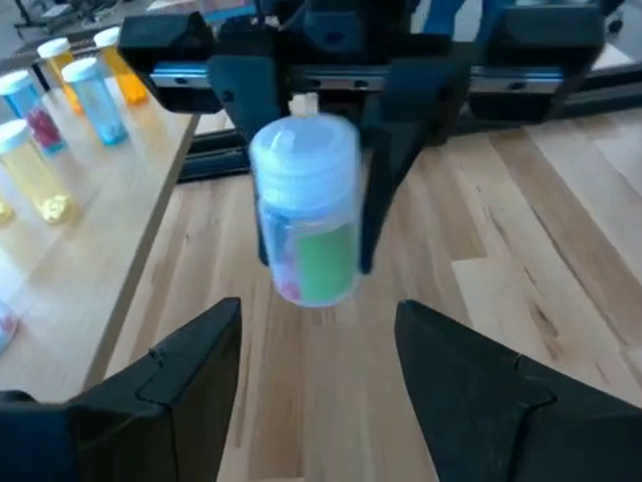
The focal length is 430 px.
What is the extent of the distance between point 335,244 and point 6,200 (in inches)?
10.45

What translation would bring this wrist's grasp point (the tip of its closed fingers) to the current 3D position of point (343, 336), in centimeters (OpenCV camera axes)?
(1.5, 5.6, 23.5)

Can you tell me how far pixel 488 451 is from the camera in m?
0.070

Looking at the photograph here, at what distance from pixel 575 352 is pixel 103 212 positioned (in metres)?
0.331

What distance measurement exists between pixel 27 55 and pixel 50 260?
14.491 feet

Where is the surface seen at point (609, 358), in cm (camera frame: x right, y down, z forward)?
(19.4, 7.9, 30.5)

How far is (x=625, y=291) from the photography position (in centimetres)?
34.2

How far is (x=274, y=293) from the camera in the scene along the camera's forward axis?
1.274ft

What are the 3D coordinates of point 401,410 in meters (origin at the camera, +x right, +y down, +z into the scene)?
(0.054, 0.115, 0.297)

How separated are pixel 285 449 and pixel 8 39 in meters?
5.142

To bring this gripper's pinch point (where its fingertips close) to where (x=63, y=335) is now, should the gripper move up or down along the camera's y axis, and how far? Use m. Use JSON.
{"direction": "down", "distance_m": 0.025}

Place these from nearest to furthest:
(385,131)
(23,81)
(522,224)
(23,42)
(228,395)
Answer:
(228,395)
(385,131)
(23,81)
(522,224)
(23,42)

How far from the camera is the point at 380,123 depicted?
17.2 centimetres

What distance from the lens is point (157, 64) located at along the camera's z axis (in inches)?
6.96

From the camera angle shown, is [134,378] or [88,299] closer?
[134,378]

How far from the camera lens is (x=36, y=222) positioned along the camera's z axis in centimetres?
26.9

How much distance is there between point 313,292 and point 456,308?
224mm

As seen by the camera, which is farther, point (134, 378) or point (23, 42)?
point (23, 42)

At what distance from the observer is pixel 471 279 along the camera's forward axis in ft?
1.214

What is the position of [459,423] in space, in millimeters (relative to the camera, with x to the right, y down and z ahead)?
(24, 32, 78)

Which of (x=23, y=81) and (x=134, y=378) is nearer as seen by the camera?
(x=134, y=378)

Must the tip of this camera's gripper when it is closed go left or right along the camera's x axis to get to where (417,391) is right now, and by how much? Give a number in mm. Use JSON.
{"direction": "right", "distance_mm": 19}

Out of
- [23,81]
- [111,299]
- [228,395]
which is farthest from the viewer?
[23,81]

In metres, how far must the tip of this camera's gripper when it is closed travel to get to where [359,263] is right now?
0.062

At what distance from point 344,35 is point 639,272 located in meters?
0.317

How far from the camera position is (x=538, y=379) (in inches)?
2.71

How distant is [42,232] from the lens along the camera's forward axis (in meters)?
0.259
